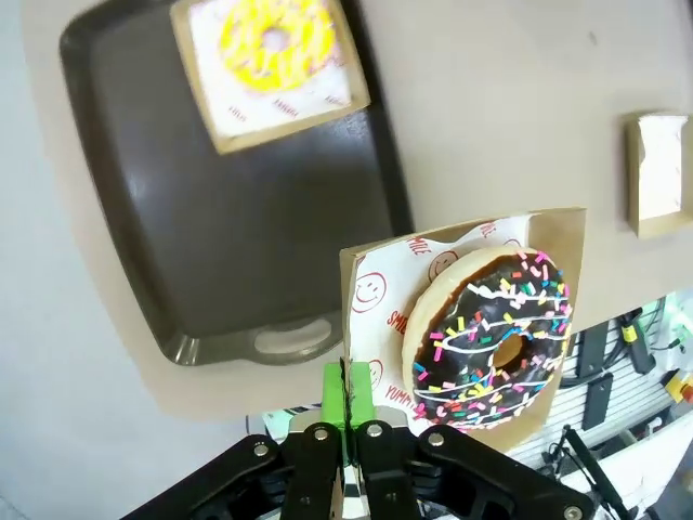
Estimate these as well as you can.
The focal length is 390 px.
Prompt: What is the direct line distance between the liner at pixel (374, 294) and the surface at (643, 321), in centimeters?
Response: 76.8 cm

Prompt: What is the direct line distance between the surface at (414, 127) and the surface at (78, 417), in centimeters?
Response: 195.2 cm

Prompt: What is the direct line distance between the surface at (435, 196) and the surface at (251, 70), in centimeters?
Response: 20.5 cm

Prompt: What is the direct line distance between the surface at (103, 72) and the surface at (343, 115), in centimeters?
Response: 24.5 cm

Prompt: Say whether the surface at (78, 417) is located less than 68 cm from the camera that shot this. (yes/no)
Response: no

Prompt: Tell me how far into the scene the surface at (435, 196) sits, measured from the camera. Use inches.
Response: 14.6 in

